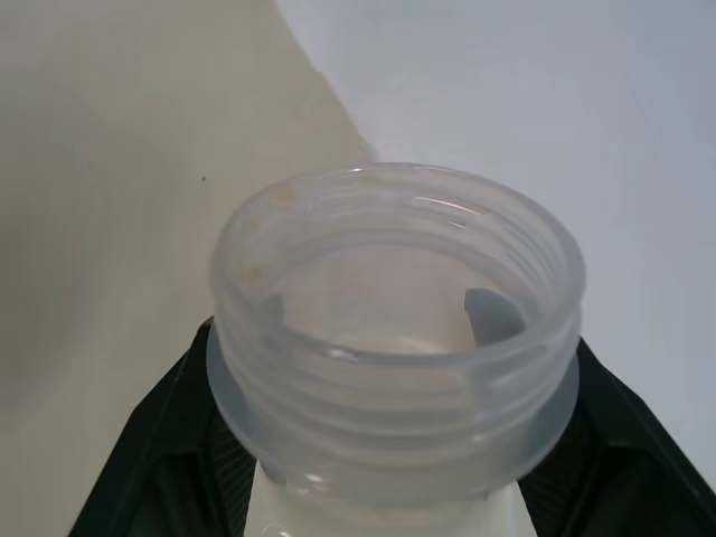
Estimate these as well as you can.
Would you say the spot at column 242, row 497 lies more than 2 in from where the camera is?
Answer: yes
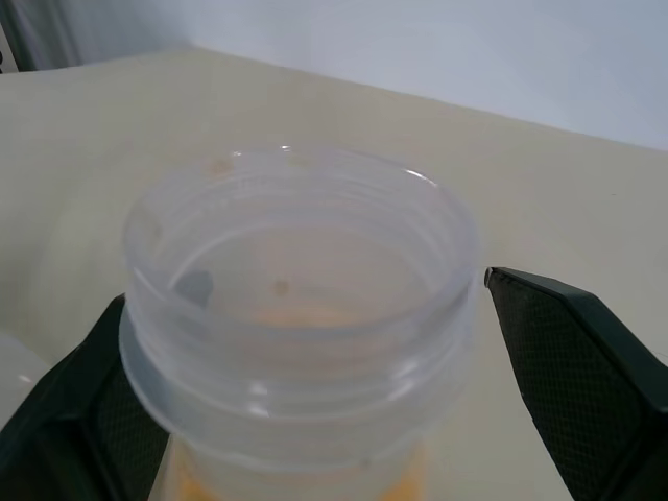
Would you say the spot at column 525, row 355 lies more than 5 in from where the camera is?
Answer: no
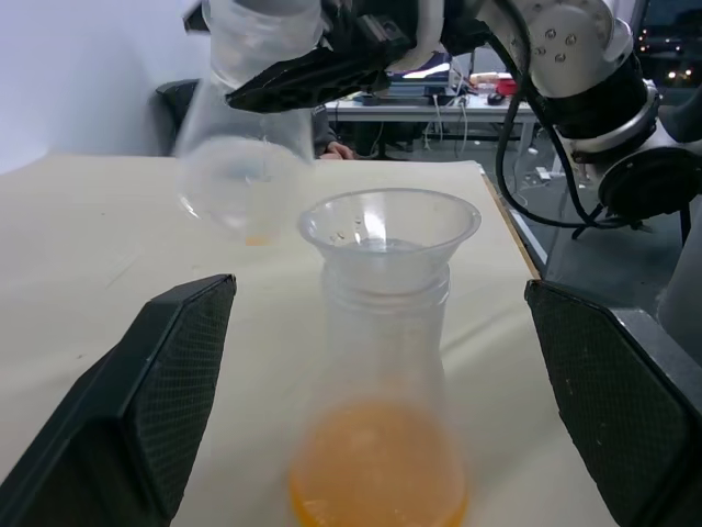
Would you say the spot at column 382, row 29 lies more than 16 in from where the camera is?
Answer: no
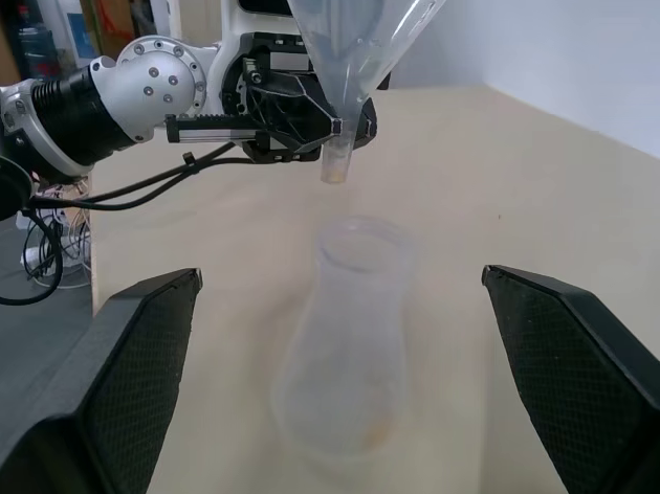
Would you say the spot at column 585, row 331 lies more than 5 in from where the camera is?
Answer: no
